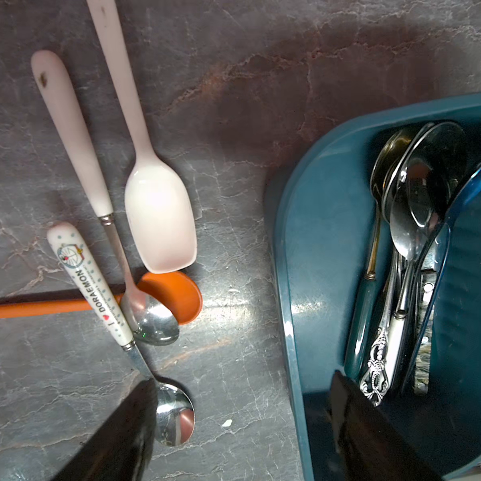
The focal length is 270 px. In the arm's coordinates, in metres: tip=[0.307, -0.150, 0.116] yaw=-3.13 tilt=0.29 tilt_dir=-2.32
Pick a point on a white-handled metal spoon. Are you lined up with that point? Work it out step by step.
White-handled metal spoon: pixel (150, 318)
Spot straight below the gripper: (216, 275)
Gap right in the image ≈ -0.045 m
Gap up in the image ≈ -0.018 m
Image right, in the arm's axes = (cos(yaw), sin(yaw)) = (cos(-3.13), sin(-3.13)) = (-1.000, -0.012)
Image up, in the arm's axes = (-sin(yaw), cos(yaw)) = (0.012, -1.000)
Move = gap right × image right + gap up × image up = -0.045 × (-1.000, -0.012) + (-0.018) × (0.012, -1.000) = (0.045, 0.019) m
Target = tip + move = (0.307, -0.150) + (0.045, 0.019) = (0.352, -0.131) m
Distance to move = √(0.045² + 0.019²) = 0.049 m
Lined up (within 0.02 m)? 0.049 ≥ 0.02, so no
